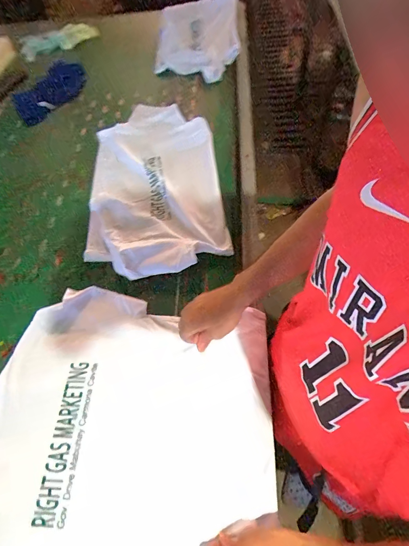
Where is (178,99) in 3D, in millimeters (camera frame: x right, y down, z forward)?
(-84, -559, 1039)

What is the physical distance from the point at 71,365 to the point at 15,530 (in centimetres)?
25.4

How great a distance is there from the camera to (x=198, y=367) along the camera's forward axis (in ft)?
1.91

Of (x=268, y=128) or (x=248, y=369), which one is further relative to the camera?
(x=268, y=128)

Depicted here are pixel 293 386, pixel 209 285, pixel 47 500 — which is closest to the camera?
pixel 293 386

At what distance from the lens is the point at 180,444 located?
548 millimetres

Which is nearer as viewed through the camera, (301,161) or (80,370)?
(80,370)

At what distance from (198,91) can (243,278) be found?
2.618 feet

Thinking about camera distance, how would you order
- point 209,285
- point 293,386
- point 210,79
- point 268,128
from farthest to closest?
point 210,79
point 268,128
point 209,285
point 293,386

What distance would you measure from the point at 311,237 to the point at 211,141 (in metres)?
0.55

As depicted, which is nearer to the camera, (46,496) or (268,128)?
(46,496)

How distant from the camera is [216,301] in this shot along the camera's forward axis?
0.55 metres

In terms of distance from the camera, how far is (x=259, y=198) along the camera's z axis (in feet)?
2.92

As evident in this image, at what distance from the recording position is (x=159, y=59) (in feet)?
3.79

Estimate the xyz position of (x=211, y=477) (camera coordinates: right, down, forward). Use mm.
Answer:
(12, 335, 528)

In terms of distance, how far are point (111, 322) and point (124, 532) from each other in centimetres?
34.9

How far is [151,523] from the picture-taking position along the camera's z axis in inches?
19.40

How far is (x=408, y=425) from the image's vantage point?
0.847 ft

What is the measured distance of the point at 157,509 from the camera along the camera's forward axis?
0.50 meters

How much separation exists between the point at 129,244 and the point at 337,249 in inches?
21.10

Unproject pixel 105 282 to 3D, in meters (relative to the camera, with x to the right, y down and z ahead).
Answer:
(-0.220, 0.020, 0.713)

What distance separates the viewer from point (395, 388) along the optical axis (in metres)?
0.27

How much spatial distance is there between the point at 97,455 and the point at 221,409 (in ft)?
0.73
